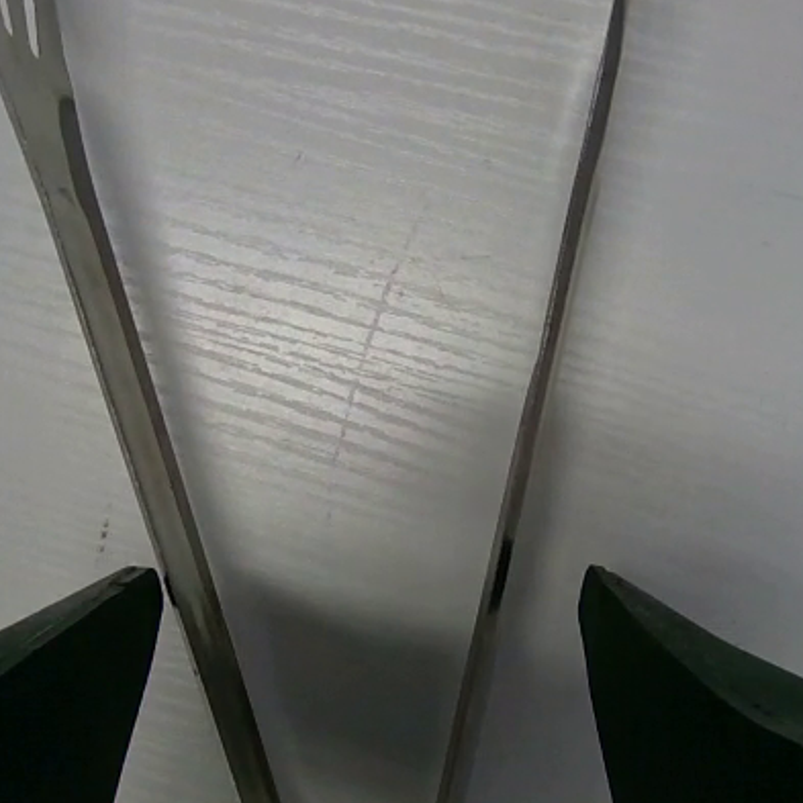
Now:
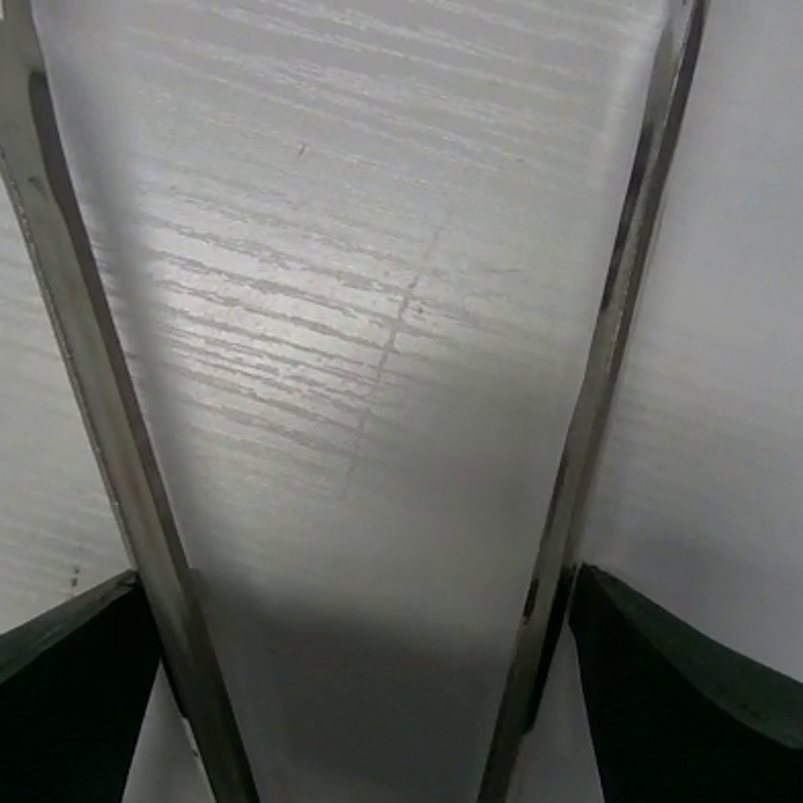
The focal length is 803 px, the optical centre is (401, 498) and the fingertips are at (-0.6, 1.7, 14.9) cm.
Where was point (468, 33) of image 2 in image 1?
[440, 53]
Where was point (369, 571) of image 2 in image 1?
[359, 524]
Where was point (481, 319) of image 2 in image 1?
[454, 300]
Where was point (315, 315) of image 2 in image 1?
[310, 299]
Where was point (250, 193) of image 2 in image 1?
[253, 195]
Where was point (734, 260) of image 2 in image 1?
[678, 245]
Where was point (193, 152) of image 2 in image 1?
[204, 162]
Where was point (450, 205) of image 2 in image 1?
[426, 201]
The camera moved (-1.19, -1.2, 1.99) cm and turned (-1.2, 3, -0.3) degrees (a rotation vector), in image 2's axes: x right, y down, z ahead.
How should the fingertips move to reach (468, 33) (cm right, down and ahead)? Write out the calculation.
Match in image 1: (440, 53)
Lens distortion: small
With the camera's turn undone = (440, 53) rotated by (1.2, -3, 0.3) degrees = (401, 31)
Shift in x = 401 - 468 = -67 px
Pixels from centre = 401 - 401 = 0 px
Depth = (focal length * move right - pixels from centre * move ahead) / shift = (803 * (-1.19) - 0 * 1.99) / (-67) = (-955.57 - 0) / (-67) = -955.57 / (-67) = 14.3 cm
Right of the camera = (x - centre x) * depth / focal length = (468 - 401) * 14.3 / 803 = 1.2 cm
Down from the camera = (y - centre y) * depth / focal length = (33 - 498) * 14.3 / 803 = -8.3 cm
From the fingertips = (right, down, depth) - fingertips = (1.2, -8.3, 14.3) - (-0.6, 1.7, 14.9) = (1.8, -10.0, -0.6) cm
Between the fingers? no
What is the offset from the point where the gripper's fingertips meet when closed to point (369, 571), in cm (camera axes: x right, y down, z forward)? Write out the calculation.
Match in image 1: (359, 524)
Lens distortion: small
With the camera's turn undone = (359, 524) rotated by (1.2, -3, 0.3) degrees = (317, 507)
Shift in y = 507 - 571 = -64 px
Pixels from centre = 507 - 498 = 9 px
Depth = (focal length * move down - pixels from centre * move ahead) / shift = (803 * (-1.2) - 9 * 1.99) / (-64) = (-963.6 - 17.91) / (-64) = -981.51 / (-64) = 15.3 cm
Right of the camera = (x - centre x) * depth / focal length = (369 - 401) * 15.3 / 803 = -0.6 cm
Down from the camera = (y - centre y) * depth / focal length = (571 - 498) * 15.3 / 803 = 1.4 cm
From the fingertips = (right, down, depth) - fingertips = (-0.6, 1.4, 15.3) - (-0.6, 1.7, 14.9) = (0.0, -0.3, 0.4) cm
Between the fingers? yes
